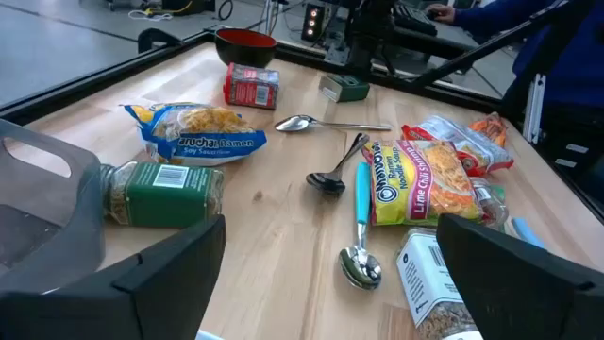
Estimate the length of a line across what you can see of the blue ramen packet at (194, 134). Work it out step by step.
Actual span ≈ 13.1 cm
Edge pixels: (141, 134), (264, 134)
Apparent span = 264 − 141 = 123 px
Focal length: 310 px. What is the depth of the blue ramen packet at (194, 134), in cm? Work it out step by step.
Distance from the camera = focal length × actual span / apparent span = 310 × 13.1 / 123 = 33.0 cm
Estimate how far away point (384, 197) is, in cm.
31.4
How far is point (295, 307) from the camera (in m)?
0.231
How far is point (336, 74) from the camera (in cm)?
71.3
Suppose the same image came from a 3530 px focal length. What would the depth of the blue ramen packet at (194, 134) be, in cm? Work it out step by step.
Distance from the camera = focal length × actual span / apparent span = 3530 × 13.1 / 123 = 376.0 cm
